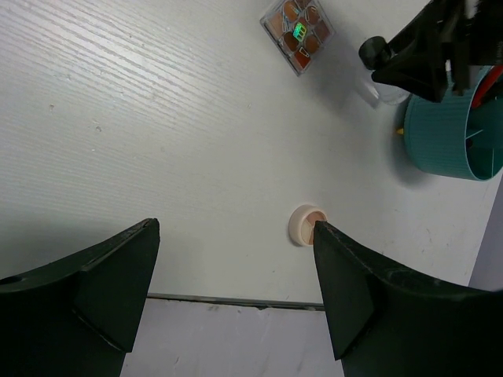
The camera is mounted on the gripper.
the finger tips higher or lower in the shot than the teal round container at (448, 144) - Lower
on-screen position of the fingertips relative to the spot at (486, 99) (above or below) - Below
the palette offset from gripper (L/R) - 5.7 centimeters right
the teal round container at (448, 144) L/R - Right
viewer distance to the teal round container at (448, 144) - 37.7 centimeters
